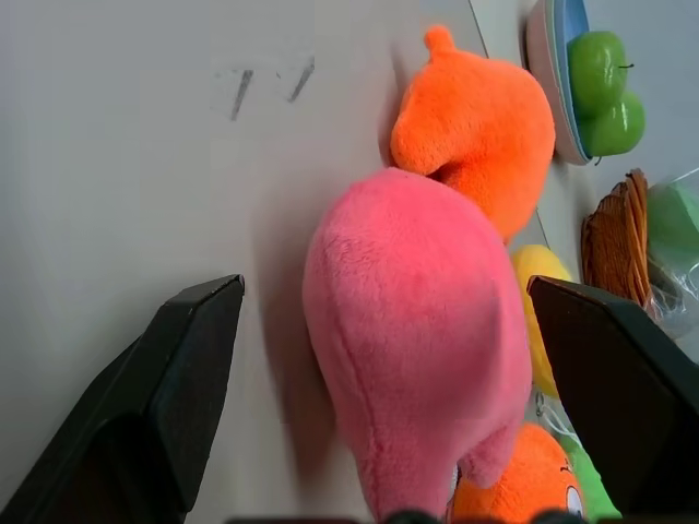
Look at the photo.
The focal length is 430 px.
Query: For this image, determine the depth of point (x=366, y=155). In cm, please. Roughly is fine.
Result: About 16 centimetres
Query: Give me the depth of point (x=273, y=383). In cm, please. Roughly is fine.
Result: About 11 centimetres
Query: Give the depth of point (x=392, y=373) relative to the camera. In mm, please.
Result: About 93 millimetres
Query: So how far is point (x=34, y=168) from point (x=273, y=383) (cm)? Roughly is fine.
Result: About 7 centimetres
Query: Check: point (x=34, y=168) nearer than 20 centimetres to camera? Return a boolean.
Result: True
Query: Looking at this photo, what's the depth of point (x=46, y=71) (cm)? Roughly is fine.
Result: About 8 centimetres
